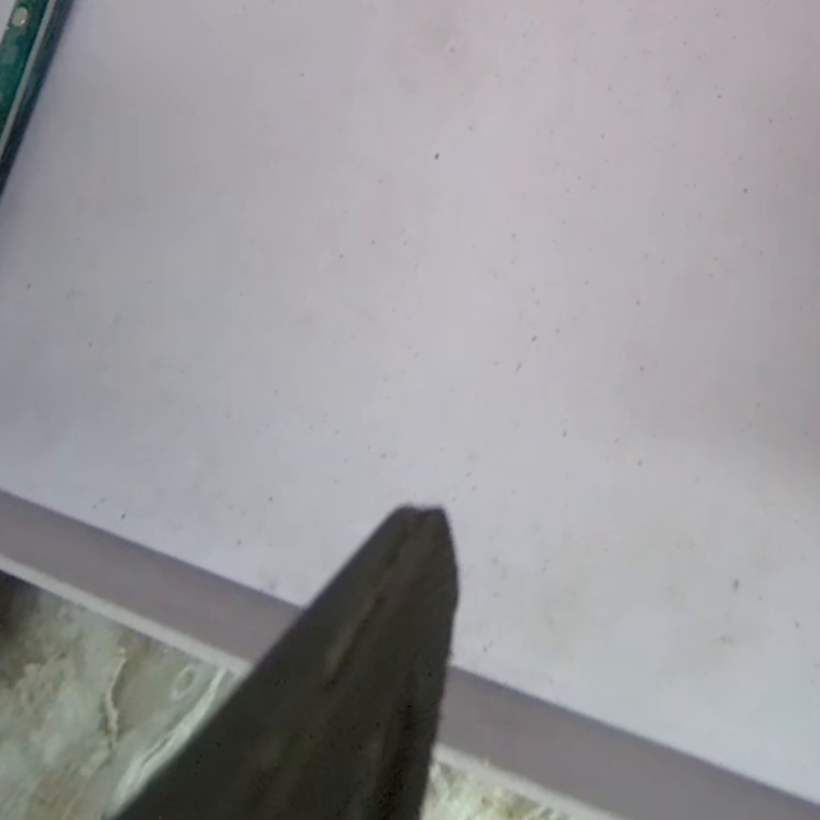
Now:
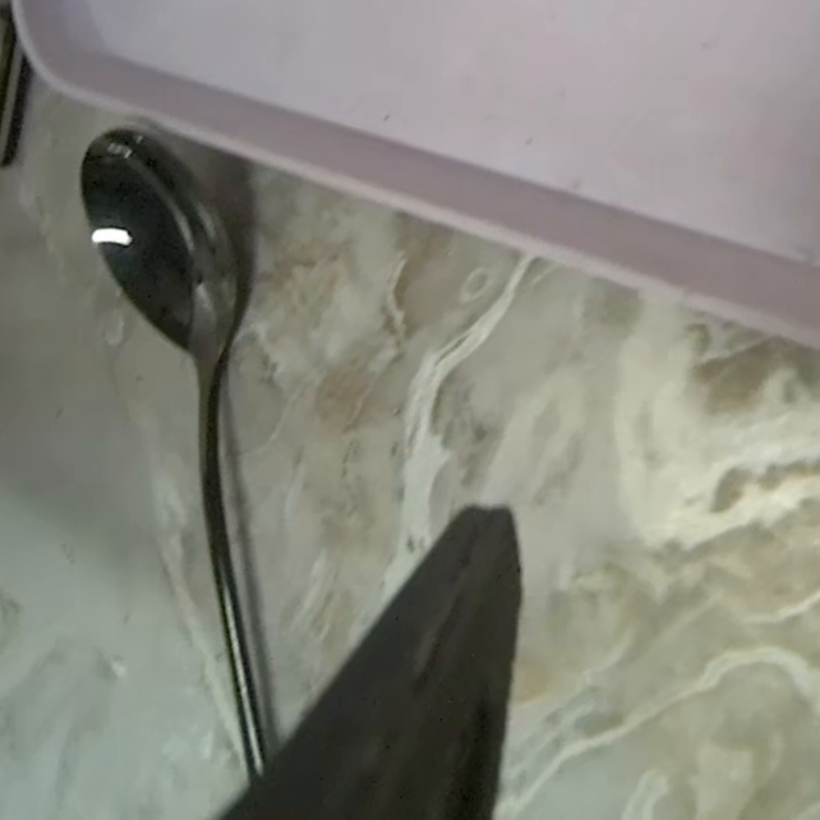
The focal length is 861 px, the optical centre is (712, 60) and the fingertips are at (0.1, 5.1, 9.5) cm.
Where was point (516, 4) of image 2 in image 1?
[242, 414]
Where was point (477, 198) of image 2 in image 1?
[186, 604]
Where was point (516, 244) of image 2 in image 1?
[204, 655]
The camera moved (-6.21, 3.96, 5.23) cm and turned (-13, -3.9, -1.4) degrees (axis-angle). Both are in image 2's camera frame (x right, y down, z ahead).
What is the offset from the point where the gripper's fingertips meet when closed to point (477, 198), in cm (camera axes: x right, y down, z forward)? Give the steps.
In image 1: (186, 604)
Lens distortion: small
Corrected for the turn = (186, 604) rotated by (13, 3.9, 1.4) degrees = (302, 338)
Shift in x = 302 - 477 = -175 px
Pixels from centre = 302 - 712 = -410 px
Depth = (focal length × move right - pixels from centre × move ahead) / shift = (861 × (-6.21) - (-410) × 5.23) / (-175) = (-5346.81 - (-2144.3)) / (-175) = -3202.51 / (-175) = 18.3 cm
Right of the camera ≈ -5.0 cm
Down from the camera ≈ 2.7 cm
Offset = (right, down, depth) - fingertips = (-5.0, 2.7, 18.3) - (0.1, 5.1, 9.5) = (-5.1, -2.4, 8.8) cm
Would the fingertips close on that exact spot? no
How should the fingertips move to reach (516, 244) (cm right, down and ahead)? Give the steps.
In image 1: (204, 655)
Lens distortion: small
Corrected for the turn = (204, 655) rotated by (13, 3.9, 1.4) degrees = (321, 378)
Shift in x = 321 - 516 = -195 px
Pixels from centre = 321 - 712 = -391 px
Depth = (focal length × move right - pixels from centre × move ahead) / shift = (861 × (-6.21) - (-391) × 5.23) / (-195) = (-5346.81 - (-2044.93)) / (-195) = -3301.88 / (-195) = 16.9 cm
Right of the camera ≈ -3.9 cm
Down from the camera ≈ 3.4 cm
Offset = (right, down, depth) - fingertips = (-3.9, 3.4, 16.9) - (0.1, 5.1, 9.5) = (-4.0, -1.7, 7.4) cm
Would the fingertips close on that exact spot? no
